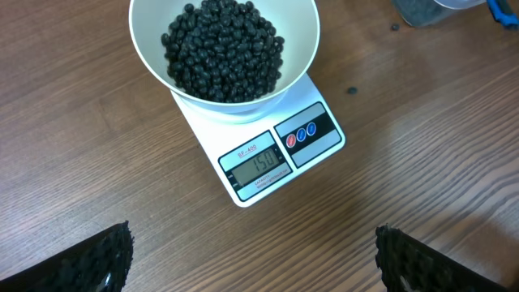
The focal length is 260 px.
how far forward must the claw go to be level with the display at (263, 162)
185 millimeters

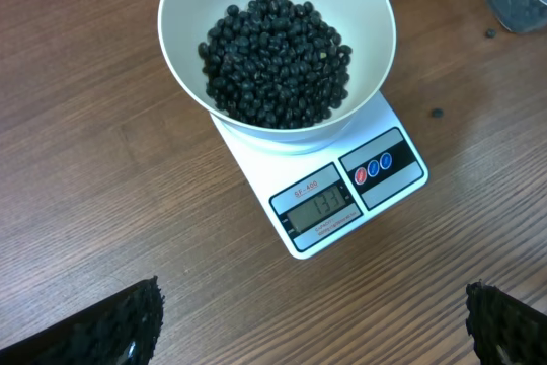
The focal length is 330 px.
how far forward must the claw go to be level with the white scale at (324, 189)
192 millimeters

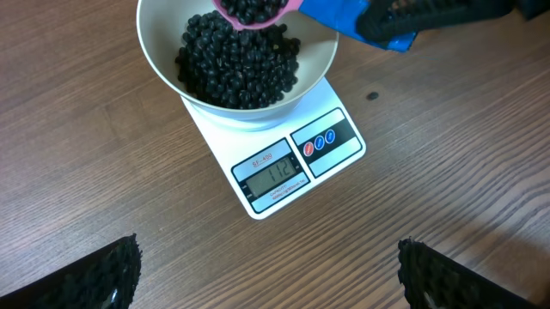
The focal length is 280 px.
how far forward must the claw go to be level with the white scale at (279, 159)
192 millimeters

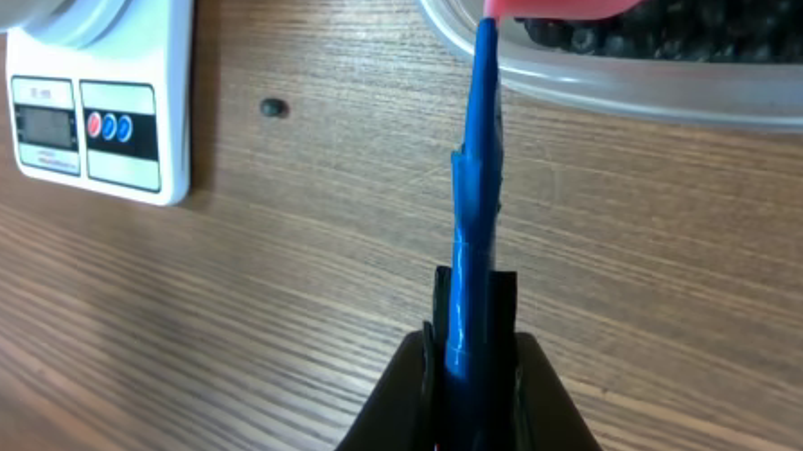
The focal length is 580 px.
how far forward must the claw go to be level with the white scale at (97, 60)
221 millimeters

